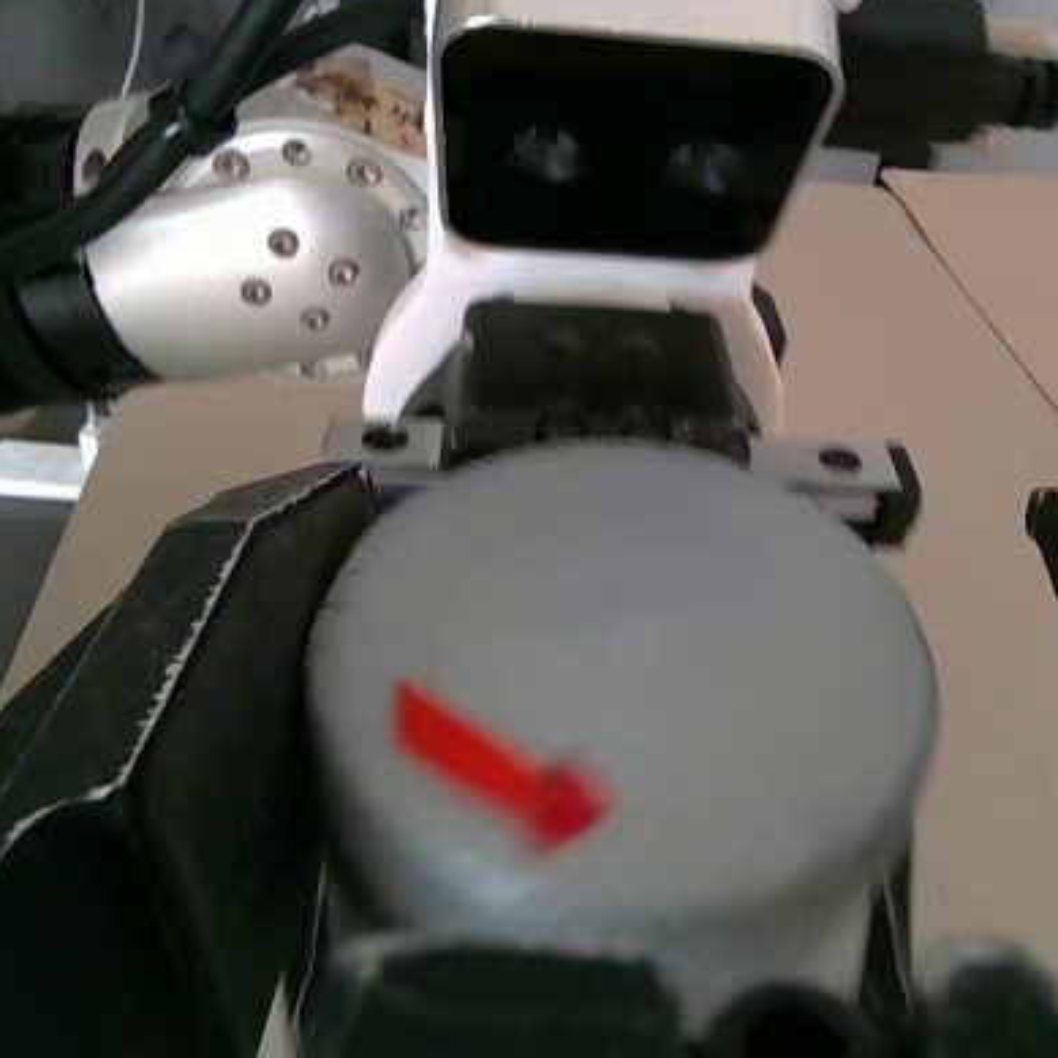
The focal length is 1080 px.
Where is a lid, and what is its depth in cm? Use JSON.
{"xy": [616, 694], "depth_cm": 7.7}
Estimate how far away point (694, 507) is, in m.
0.10
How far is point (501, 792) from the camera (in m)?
0.07
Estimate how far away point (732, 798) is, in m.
0.07
